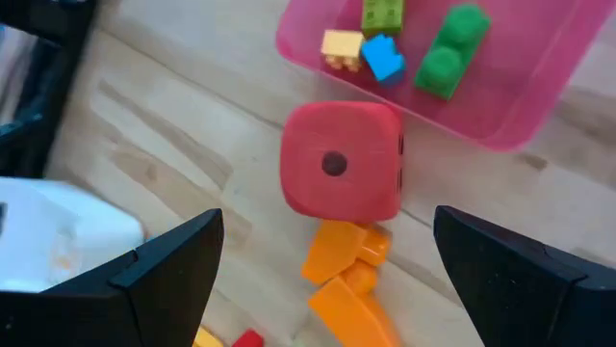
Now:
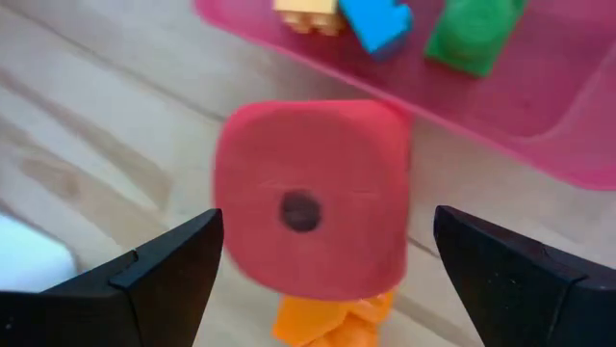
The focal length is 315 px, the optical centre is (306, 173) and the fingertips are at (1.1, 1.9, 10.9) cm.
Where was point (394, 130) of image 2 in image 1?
[392, 119]
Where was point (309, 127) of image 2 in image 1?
[343, 115]
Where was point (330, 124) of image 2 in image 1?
[356, 113]
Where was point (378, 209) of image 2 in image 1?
[381, 161]
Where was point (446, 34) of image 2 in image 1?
[424, 72]
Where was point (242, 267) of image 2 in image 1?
[295, 200]
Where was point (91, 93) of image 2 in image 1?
[179, 105]
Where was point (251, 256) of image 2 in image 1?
[303, 192]
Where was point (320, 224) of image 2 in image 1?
[346, 170]
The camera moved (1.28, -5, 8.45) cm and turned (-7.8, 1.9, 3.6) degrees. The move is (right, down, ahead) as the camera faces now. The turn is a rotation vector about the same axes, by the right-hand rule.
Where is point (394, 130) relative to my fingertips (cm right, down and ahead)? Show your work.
In image 1: (392, 119)
Lens distortion: small
Corrected for the turn = (392, 119) rotated by (7.8, -1.9, -3.6) degrees = (379, 69)
Disparity in y = 69 - 130 = -61 px
Pixels from centre = 69 - 173 = -104 px
Depth = (focal length * move down - pixels from centre * move ahead) / disparity = (315 * (-5) - (-104) * 8.45) / (-61) = (-1575 - (-878.8)) / (-61) = -696.2 / (-61) = 11.4 cm
Right of the camera = (x - centre x) * depth / focal length = (394 - 306) * 11.4 / 315 = 3.2 cm
Down from the camera = (y - centre y) * depth / focal length = (130 - 173) * 11.4 / 315 = -1.6 cm
Offset = (right, down, depth) - fingertips = (3.2, -1.6, 11.4) - (1.1, 1.9, 10.9) = (2.1, -3.5, 0.5) cm
Between the fingers? no
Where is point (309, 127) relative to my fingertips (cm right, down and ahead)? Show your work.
In image 1: (343, 115)
Lens distortion: small
Corrected for the turn = (343, 115) rotated by (7.8, -1.9, -3.6) degrees = (328, 68)
Disparity in y = 68 - 127 = -59 px
Pixels from centre = 68 - 173 = -105 px
Depth = (focal length * move down - pixels from centre * move ahead) / disparity = (315 * (-5) - (-105) * 8.45) / (-59) = (-1575 - (-887.25)) / (-59) = -687.75 / (-59) = 11.7 cm
Right of the camera = (x - centre x) * depth / focal length = (309 - 306) * 11.7 / 315 = 0.1 cm
Down from the camera = (y - centre y) * depth / focal length = (127 - 173) * 11.7 / 315 = -1.7 cm
Offset = (right, down, depth) - fingertips = (0.1, -1.7, 11.7) - (1.1, 1.9, 10.9) = (-1.0, -3.6, 0.8) cm
Between the fingers? no
